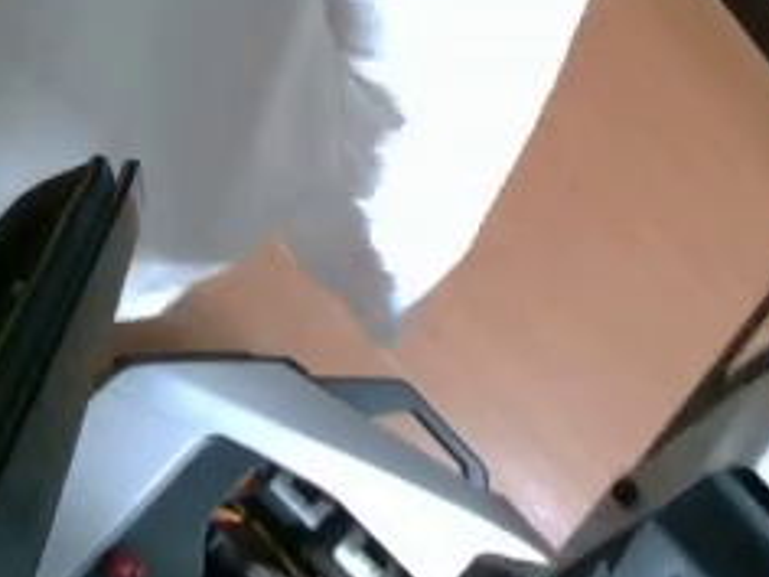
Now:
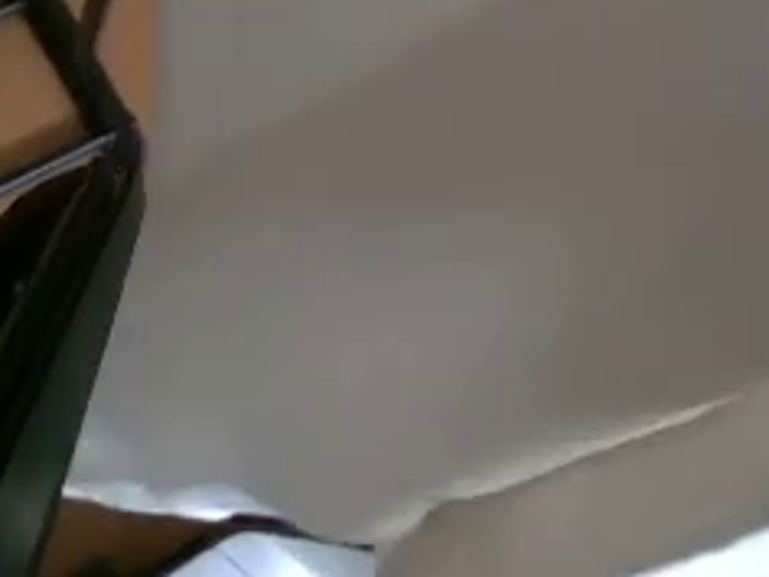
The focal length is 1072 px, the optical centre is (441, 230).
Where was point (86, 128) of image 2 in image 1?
out of view
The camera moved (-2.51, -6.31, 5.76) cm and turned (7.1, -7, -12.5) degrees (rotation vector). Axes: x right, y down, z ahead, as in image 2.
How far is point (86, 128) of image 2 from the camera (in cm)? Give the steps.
Match in image 1: out of view, so can't triangulate
Estimated depth ≈ 113.1 cm
